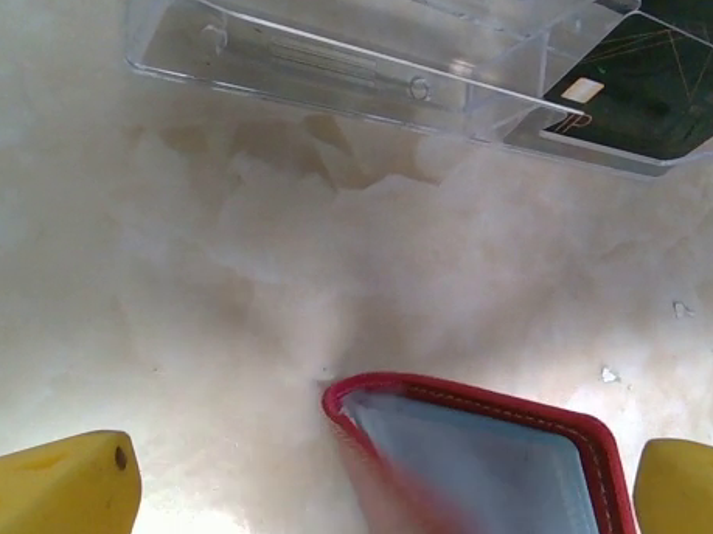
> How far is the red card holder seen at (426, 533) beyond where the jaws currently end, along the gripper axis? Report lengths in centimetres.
Still 3.5cm.
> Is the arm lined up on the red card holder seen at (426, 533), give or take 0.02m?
no
